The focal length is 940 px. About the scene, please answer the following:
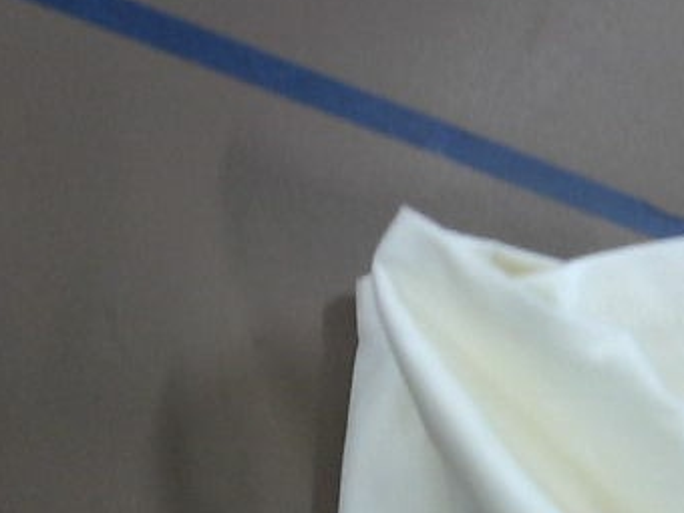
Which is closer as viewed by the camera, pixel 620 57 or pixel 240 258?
pixel 240 258

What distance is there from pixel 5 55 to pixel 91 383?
74 millimetres

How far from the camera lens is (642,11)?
0.274 m

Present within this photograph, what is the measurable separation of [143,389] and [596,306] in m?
0.114

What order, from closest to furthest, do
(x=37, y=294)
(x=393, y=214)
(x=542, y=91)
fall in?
(x=37, y=294), (x=393, y=214), (x=542, y=91)

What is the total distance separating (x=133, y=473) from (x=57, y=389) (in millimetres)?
24

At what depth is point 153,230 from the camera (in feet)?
0.690

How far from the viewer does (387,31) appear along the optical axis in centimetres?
24.2

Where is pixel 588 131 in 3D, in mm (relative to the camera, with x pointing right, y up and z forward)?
(67, 34, 257)

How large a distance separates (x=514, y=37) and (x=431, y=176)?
4.9 centimetres

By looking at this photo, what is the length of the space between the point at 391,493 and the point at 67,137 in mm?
105

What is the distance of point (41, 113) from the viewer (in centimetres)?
20.8

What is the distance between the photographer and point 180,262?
0.211 meters

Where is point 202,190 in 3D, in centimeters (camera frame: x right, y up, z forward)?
(-3.2, 1.5, 21.6)

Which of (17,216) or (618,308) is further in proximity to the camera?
(618,308)

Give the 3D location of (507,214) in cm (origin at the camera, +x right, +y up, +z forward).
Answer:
(4.3, 1.1, 24.2)

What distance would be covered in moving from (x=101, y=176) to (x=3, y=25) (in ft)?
0.129

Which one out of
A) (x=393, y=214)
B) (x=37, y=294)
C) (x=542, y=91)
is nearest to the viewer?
(x=37, y=294)

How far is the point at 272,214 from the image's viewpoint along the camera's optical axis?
0.722ft

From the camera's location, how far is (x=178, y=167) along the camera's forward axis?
215 millimetres

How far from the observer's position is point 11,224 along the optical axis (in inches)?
7.91

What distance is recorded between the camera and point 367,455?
20.0 cm

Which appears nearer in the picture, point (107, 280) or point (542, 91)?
point (107, 280)
